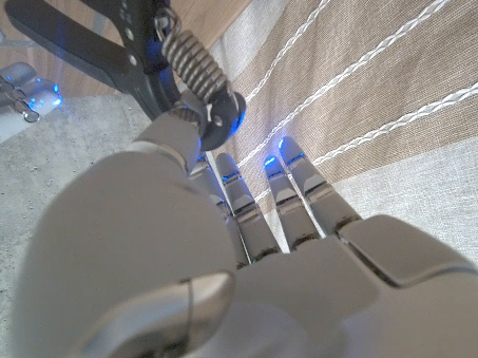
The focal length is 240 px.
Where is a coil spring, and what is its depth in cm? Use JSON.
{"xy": [190, 58], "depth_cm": 10.0}
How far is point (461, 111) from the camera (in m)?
0.307
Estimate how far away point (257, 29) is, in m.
0.501
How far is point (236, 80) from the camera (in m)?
0.579
